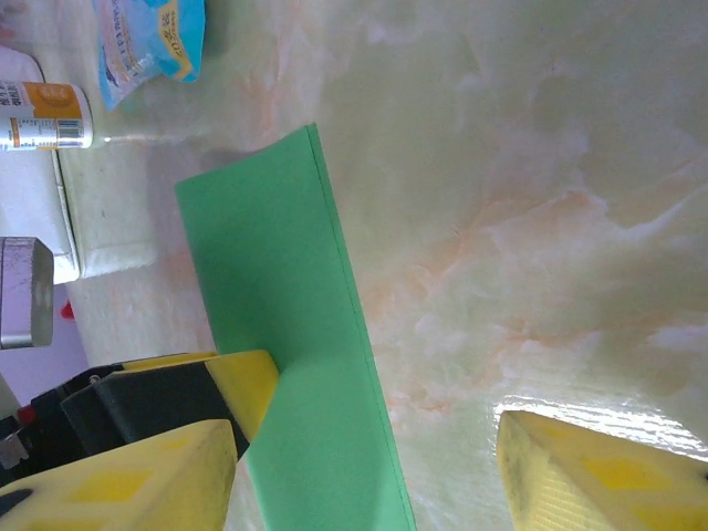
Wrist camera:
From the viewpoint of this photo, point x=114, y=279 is 15.9 in away.
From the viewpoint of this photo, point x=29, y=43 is 17.0 in away.
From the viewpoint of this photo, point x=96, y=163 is 14.2 in away.
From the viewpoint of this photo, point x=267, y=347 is 8.6 in away.
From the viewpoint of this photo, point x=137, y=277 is 13.8 in away.
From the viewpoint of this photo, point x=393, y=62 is 4.9 in away.
